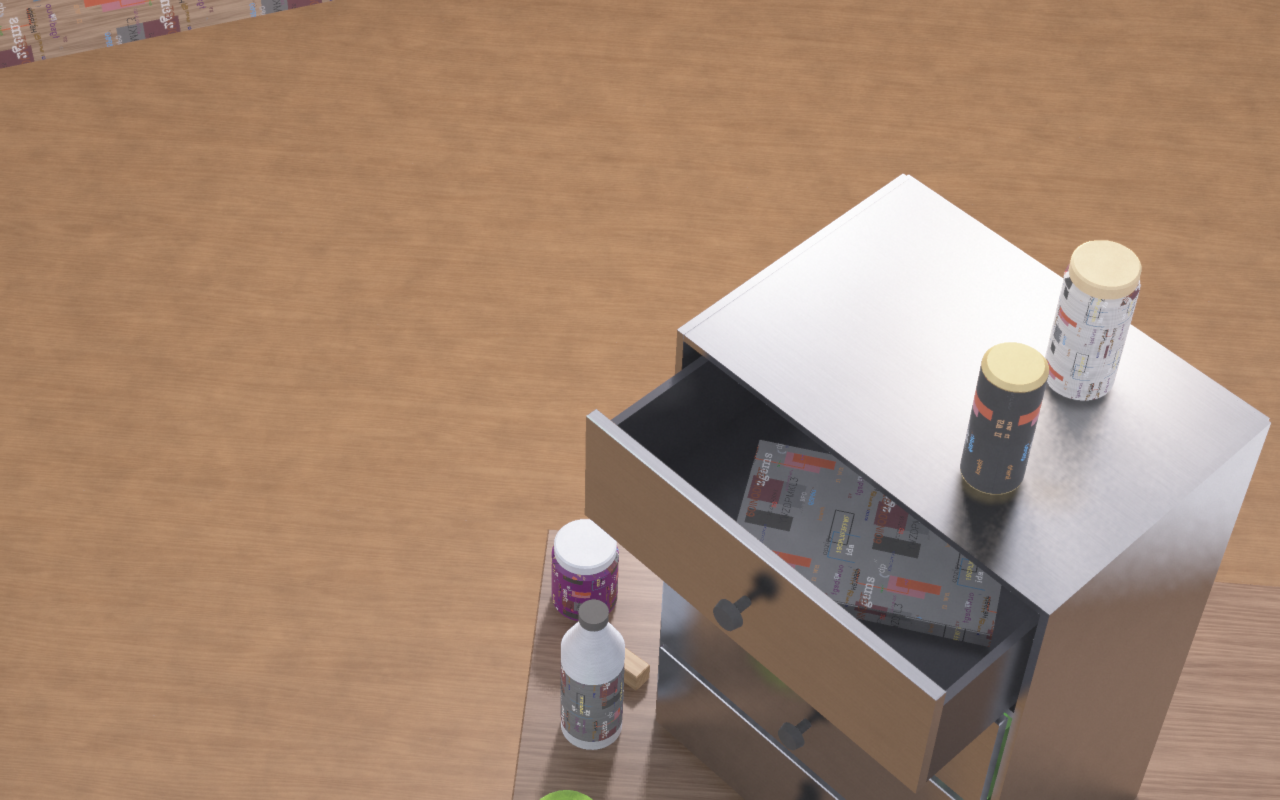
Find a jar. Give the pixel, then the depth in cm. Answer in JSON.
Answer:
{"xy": [583, 567], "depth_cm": 240.8}

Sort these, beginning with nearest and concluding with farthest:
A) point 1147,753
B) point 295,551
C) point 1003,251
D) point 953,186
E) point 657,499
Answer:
1. point 657,499
2. point 1003,251
3. point 1147,753
4. point 295,551
5. point 953,186

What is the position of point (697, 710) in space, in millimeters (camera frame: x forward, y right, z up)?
(2299, 58, -316)

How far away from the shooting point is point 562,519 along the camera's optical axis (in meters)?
3.67

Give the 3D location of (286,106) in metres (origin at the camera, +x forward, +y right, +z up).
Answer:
(4.321, -0.676, 0.561)

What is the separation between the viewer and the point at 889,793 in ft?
6.85

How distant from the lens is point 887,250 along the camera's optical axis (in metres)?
2.03

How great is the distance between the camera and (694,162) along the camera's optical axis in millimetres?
4247

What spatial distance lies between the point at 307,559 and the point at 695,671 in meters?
1.46

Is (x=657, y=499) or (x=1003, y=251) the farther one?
(x=1003, y=251)

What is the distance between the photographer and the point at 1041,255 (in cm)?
410.6

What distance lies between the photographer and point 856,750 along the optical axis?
2093 mm

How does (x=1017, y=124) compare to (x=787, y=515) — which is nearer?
(x=787, y=515)

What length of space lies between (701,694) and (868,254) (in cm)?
51.2

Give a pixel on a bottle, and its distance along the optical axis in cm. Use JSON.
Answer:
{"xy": [592, 679], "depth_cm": 227.6}

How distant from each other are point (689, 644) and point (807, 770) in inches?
6.64

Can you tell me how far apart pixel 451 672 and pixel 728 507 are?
5.022ft

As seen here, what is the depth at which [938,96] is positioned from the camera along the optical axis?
4.39 meters

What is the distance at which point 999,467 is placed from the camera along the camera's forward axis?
5.961 ft
